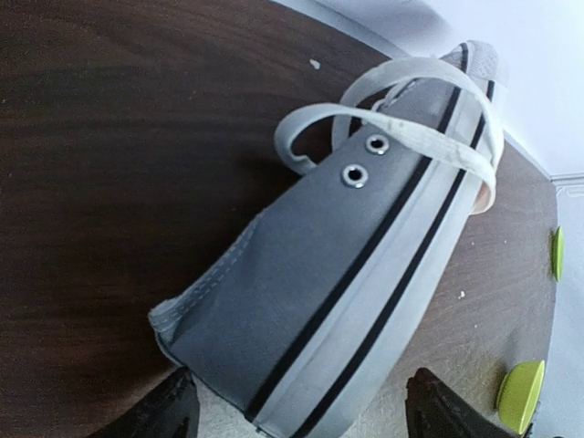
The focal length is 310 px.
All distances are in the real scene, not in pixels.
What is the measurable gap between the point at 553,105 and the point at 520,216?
0.169 metres

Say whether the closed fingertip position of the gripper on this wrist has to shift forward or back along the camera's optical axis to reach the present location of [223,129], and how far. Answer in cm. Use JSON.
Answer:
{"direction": "forward", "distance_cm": 2.1}

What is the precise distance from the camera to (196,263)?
0.350 ft

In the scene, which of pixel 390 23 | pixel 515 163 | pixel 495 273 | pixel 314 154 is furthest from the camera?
pixel 515 163

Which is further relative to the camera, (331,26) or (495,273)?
(495,273)

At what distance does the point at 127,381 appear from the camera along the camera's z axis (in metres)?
0.088

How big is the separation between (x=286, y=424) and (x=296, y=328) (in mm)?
25

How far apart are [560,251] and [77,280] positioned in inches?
36.70

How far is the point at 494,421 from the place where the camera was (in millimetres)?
341

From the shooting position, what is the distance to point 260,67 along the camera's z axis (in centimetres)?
12.4

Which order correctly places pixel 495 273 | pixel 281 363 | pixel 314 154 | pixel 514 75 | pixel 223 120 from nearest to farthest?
pixel 281 363 < pixel 223 120 < pixel 314 154 < pixel 514 75 < pixel 495 273

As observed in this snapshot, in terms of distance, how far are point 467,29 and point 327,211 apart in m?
0.194

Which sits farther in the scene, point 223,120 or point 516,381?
point 516,381

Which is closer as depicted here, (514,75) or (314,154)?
(314,154)

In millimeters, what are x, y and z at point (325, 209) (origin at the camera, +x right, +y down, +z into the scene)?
(7, -5, 83)

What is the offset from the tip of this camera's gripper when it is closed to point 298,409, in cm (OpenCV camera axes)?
(-0.1, -0.9, -2.7)

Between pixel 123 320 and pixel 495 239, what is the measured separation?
333 millimetres

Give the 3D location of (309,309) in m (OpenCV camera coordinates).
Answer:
(0.002, 0.020, 0.073)

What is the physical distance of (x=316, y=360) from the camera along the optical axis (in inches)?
2.71

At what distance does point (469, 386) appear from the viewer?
257 millimetres

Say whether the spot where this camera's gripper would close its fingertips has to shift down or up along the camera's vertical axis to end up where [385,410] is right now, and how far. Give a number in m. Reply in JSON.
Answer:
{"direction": "down", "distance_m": 0.065}

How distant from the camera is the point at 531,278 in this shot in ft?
1.364

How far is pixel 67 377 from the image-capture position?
7.6 cm

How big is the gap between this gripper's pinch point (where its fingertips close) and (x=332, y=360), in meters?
0.033

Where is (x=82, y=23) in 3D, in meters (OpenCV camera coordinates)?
(-0.082, -0.077, 0.078)

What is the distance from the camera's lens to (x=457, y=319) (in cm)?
22.8
